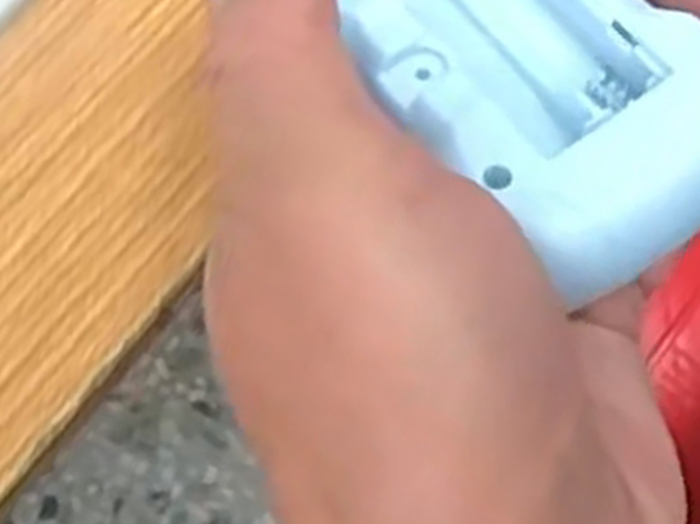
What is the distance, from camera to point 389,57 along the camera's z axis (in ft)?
0.697

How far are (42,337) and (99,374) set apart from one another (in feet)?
0.042

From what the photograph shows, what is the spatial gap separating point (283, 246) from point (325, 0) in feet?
0.151

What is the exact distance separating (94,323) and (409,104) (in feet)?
0.268

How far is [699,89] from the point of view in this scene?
20.1cm

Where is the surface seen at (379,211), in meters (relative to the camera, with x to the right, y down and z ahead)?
(0.004, -0.007, 0.177)

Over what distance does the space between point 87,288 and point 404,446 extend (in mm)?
106

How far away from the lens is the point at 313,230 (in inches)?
7.03

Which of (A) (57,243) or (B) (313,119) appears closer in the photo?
(B) (313,119)

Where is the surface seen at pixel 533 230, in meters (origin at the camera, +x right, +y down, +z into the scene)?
(0.027, -0.005, 0.194)

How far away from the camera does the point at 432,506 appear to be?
0.170 meters

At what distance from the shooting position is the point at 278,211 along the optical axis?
7.20 inches

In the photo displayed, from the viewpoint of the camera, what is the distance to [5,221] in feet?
0.852

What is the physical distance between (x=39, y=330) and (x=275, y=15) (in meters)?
0.088

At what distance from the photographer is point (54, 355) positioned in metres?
0.254

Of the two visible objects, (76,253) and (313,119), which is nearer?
(313,119)

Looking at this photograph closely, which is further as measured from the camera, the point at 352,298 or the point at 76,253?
the point at 76,253

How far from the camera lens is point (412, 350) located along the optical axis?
17.3cm

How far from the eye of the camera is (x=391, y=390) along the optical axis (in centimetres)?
17.1

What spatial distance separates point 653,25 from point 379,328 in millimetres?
72

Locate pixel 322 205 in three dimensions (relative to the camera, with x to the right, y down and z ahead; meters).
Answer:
(-0.004, -0.008, 0.179)
